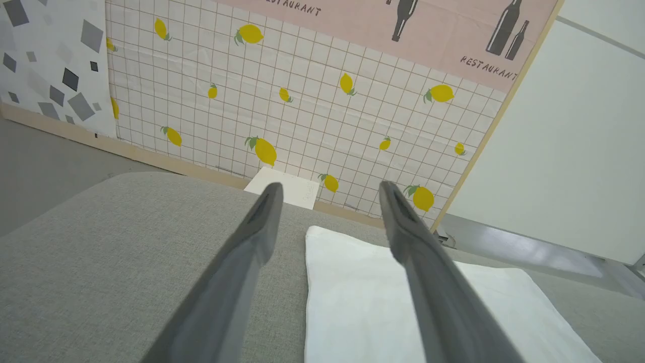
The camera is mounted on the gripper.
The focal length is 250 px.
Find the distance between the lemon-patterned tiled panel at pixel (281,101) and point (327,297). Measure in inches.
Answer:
roughly 26.9 in
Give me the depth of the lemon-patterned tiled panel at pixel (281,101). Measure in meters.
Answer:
Depth: 0.818 m.
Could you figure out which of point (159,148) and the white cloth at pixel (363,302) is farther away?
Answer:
It would be point (159,148).
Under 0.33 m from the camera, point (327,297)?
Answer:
yes
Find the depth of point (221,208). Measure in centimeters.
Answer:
Approximately 35.3 cm.
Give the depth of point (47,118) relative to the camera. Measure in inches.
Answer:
Its depth is about 37.6 in.
